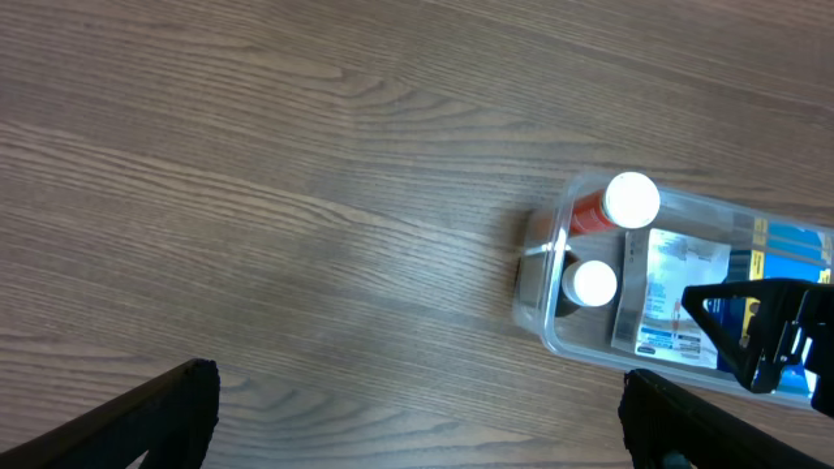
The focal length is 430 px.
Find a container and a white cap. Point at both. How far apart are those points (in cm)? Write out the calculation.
Container: pixel (693, 215), depth ≈ 33.2 cm
White cap: pixel (589, 278), depth ≈ 27.3 cm
Offset in the image plane ≈ 11.6 cm
Depth offset = 33.2 - 27.3 = 5.9 cm
Total distance = √(offset in the image plane² + depth offset²) = √(11.6² + 5.9²) = 13.0 cm
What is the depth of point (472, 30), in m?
0.406
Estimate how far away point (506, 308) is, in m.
0.382
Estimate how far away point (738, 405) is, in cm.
39.9
